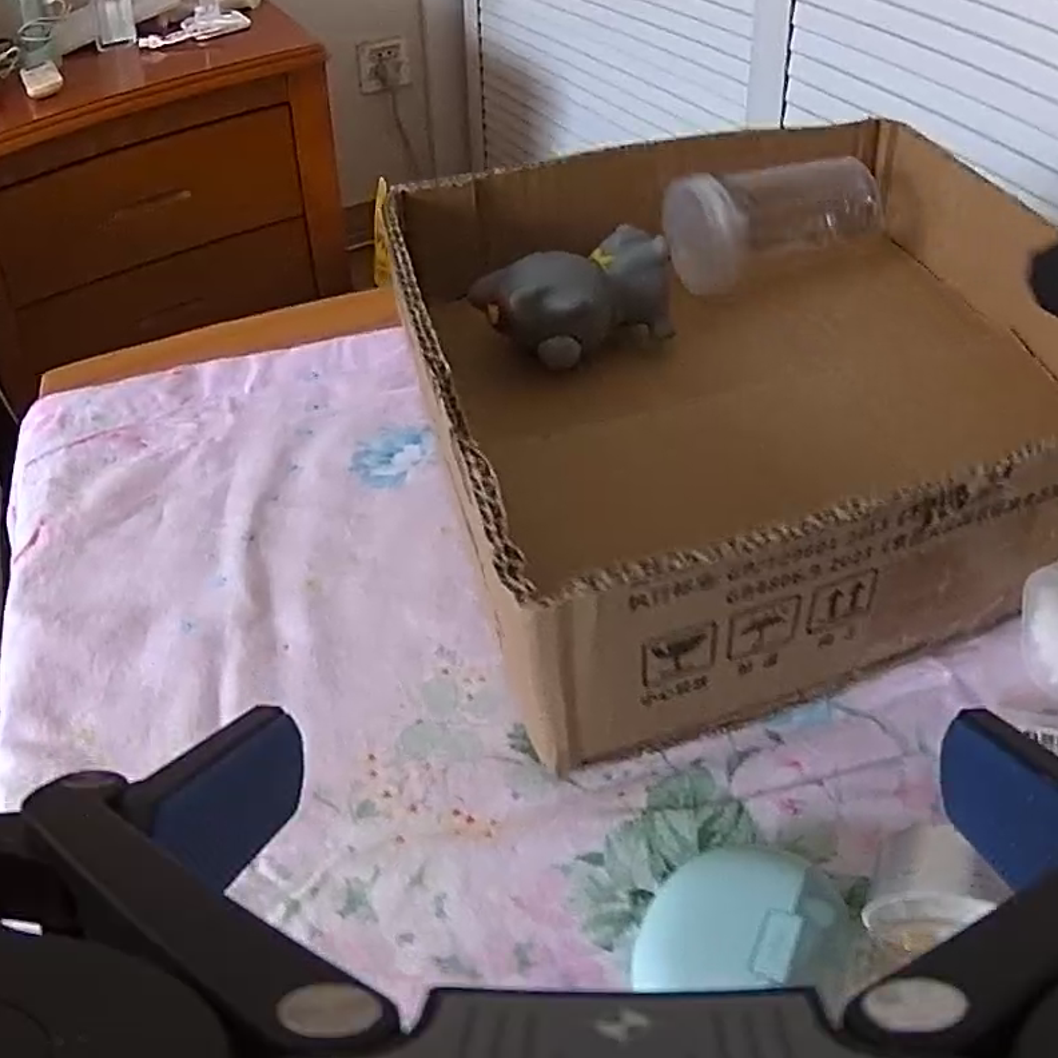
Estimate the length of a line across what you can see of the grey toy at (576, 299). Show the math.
True size ≈ 4.1 cm
Edge pixels: (561, 251), (593, 353)
Size in pixels = √((593 - 561)² + (353 - 251)²) = 107 px
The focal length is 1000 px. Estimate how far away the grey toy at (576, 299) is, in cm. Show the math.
Distance from the camera = focal length × true size / size in pixels = 1000 × 4.1 / 107 = 38.3 cm
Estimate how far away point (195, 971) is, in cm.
6.2
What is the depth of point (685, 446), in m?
0.360
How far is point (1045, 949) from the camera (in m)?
0.065
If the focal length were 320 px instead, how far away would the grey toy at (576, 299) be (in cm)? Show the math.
Distance from the camera = focal length × true size / size in pixels = 320 × 4.1 / 107 = 12.3 cm
